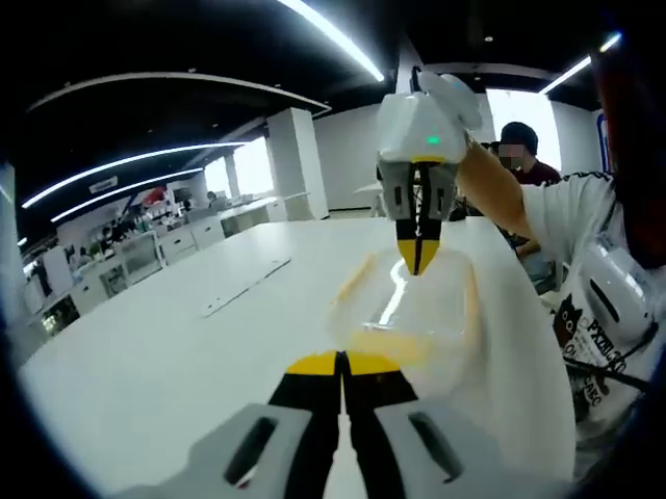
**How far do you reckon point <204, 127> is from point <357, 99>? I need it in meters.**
3.272 m

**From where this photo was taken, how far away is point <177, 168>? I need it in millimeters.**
5026 mm

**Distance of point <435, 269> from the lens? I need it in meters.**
0.409 m

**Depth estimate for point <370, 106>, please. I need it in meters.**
3.965 m

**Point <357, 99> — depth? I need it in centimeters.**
394.3 cm

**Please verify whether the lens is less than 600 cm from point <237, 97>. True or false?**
true

